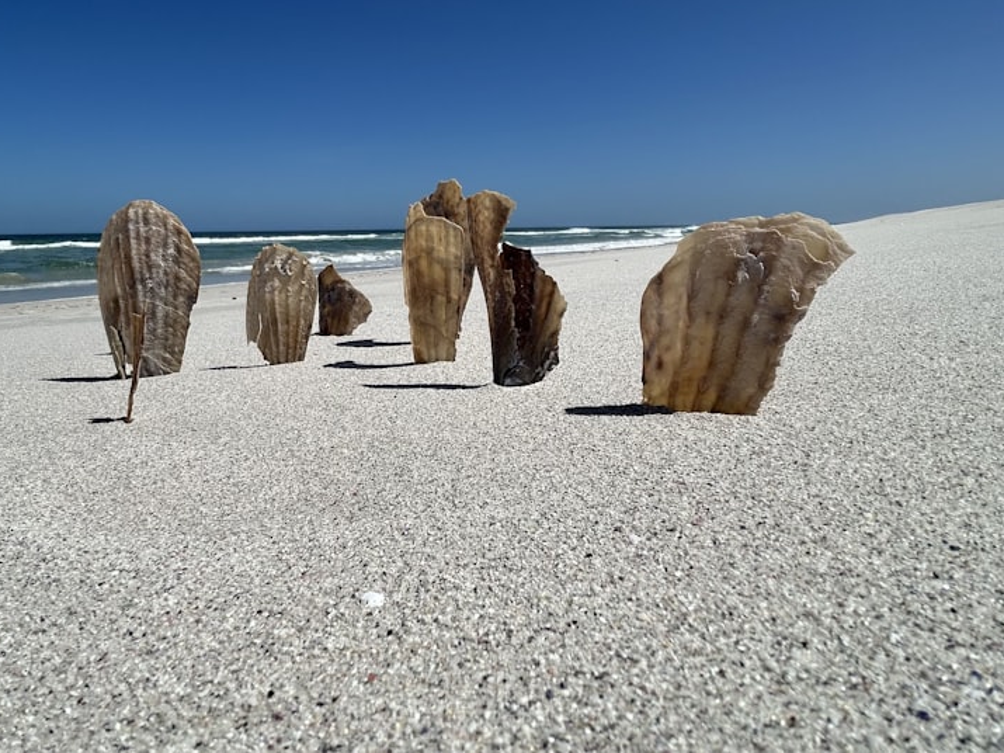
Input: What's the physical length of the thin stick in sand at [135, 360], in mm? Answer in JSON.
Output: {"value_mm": 85}
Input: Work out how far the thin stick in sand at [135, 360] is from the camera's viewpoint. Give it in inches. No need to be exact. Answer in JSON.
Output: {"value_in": 25}
